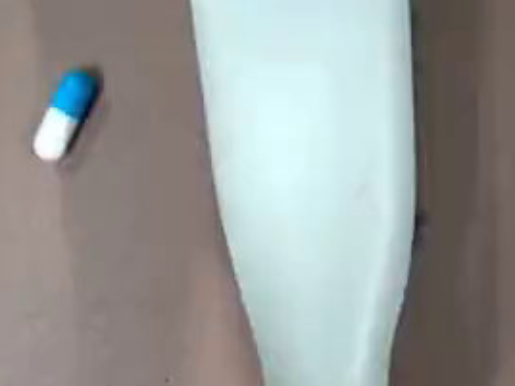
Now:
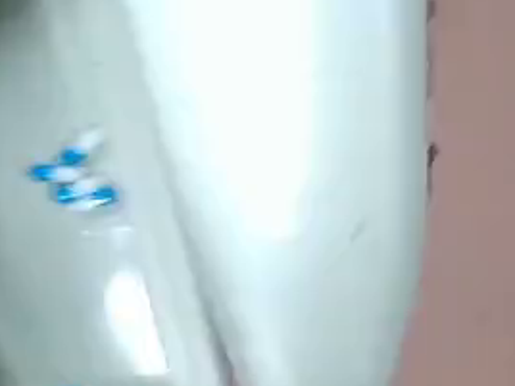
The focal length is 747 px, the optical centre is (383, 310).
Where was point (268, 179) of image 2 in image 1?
moved
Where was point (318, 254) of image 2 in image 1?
moved
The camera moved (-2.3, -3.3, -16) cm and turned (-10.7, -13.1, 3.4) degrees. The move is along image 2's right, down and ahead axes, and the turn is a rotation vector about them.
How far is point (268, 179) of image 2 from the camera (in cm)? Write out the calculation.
In image 1: it moved, so can't triangulate
Depth ≈ 10.7 cm
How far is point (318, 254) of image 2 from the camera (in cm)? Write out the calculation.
In image 1: it moved, so can't triangulate
Depth ≈ 11.4 cm
